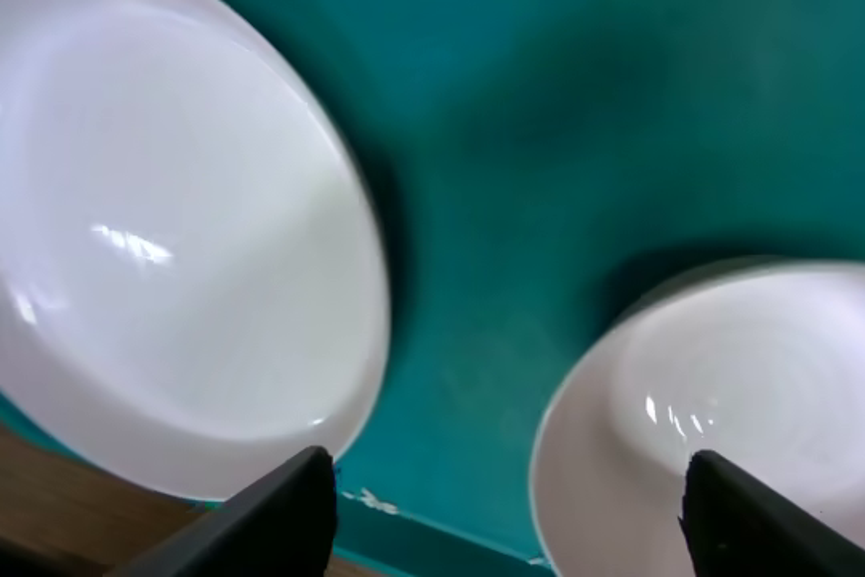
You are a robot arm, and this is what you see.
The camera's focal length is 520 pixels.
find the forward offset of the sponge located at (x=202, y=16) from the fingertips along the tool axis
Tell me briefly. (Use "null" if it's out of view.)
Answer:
null
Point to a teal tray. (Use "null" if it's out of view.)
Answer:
(x=529, y=161)
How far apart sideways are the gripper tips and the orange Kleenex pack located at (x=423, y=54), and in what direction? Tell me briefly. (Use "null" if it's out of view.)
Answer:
null
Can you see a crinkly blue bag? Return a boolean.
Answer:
False
